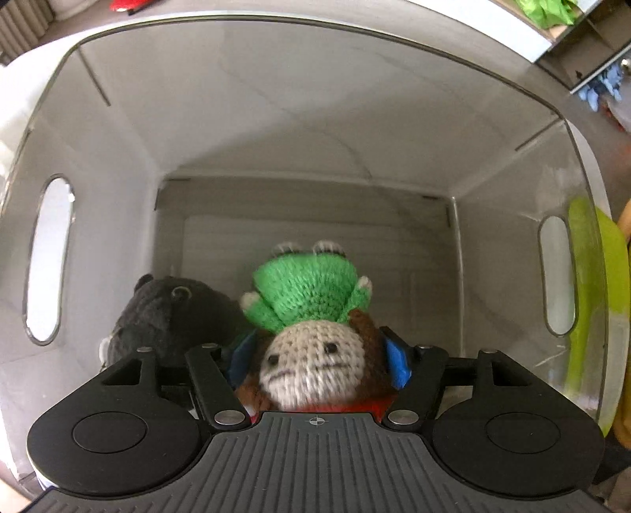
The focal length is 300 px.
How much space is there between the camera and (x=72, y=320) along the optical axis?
0.178 meters

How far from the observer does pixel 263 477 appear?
0.048 metres

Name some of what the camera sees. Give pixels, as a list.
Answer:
- smoky clear storage bin [275, 118]
- dark grey plush toy [173, 311]
- crochet doll [311, 336]
